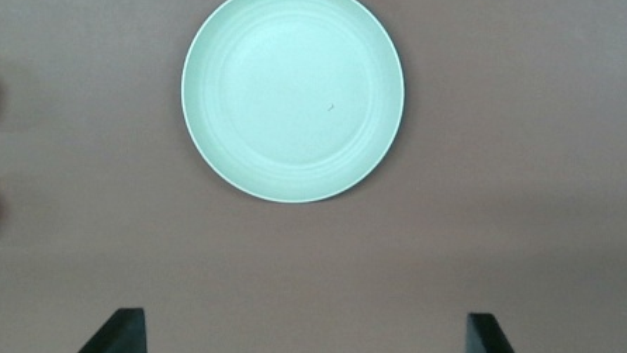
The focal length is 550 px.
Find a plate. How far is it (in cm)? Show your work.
Position in the image: (294, 86)
Edge pixels: (182, 91), (404, 91)
Size in pixels = 404 - 182 = 222 px
Real size ≈ 22.6 cm
Distance from the camera = focal length × real size / size in pixels = 550 × 22.6 / 222 = 56.0 cm
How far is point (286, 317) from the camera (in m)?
0.580
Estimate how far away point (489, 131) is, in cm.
57.0
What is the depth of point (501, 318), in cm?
57.6
